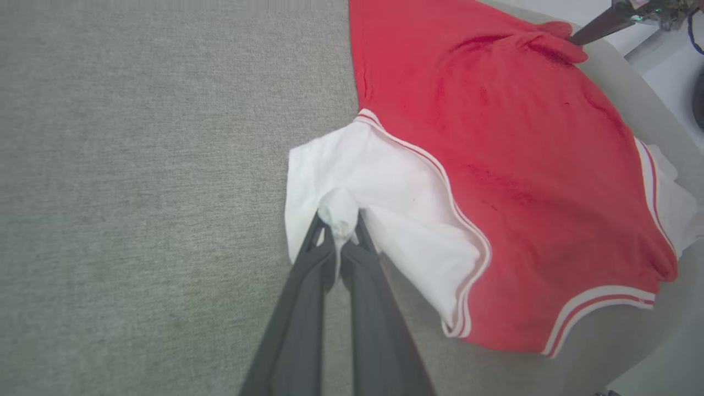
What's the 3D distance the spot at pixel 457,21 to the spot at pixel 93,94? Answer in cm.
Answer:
The actual distance between the spot at pixel 457,21 and the spot at pixel 93,94 is close to 35.1 cm.
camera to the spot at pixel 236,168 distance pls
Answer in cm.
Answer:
Along the camera's viewing axis, the spot at pixel 236,168 is 16.1 cm out.
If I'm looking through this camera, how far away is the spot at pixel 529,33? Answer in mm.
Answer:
In camera coordinates, the spot at pixel 529,33 has a depth of 334 mm.
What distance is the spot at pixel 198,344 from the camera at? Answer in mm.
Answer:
The spot at pixel 198,344 sits 127 mm from the camera.
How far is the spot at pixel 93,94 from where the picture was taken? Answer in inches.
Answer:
Relative to the camera, the spot at pixel 93,94 sits at a depth of 6.2 in.
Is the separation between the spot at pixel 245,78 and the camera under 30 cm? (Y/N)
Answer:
Y
